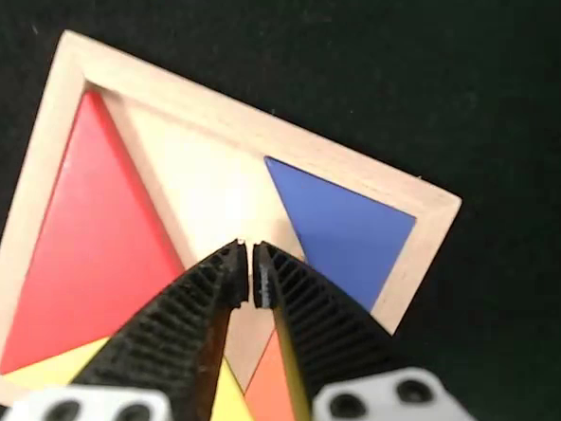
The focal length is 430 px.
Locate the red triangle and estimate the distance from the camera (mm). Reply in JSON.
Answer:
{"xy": [88, 251], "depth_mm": 135}

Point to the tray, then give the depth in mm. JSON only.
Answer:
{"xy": [249, 118], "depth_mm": 128}

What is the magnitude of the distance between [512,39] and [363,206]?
0.065 metres

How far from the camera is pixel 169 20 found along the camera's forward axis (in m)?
0.125

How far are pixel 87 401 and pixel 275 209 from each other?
0.078 metres

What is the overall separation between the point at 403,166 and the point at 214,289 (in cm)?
7.0

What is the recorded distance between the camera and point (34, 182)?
0.130m

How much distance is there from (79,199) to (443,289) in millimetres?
120

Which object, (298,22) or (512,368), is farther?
(512,368)

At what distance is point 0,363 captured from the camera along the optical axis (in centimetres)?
14.3

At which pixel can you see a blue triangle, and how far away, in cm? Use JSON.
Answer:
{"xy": [338, 233], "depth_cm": 13.6}

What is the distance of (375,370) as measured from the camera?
0.279 feet

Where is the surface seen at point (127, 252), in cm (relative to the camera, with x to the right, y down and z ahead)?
(-4.8, 1.3, 13.5)

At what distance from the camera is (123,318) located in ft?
0.458

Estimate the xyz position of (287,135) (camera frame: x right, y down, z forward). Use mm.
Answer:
(2, -23, 129)

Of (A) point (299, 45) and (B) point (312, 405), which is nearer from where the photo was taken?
(B) point (312, 405)

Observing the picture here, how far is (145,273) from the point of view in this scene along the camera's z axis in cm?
13.6

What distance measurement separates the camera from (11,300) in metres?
0.138

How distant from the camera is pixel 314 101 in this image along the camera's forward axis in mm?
130

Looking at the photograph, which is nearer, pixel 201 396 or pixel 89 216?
pixel 201 396

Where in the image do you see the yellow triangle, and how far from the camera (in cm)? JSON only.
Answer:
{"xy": [57, 368], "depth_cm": 14.3}
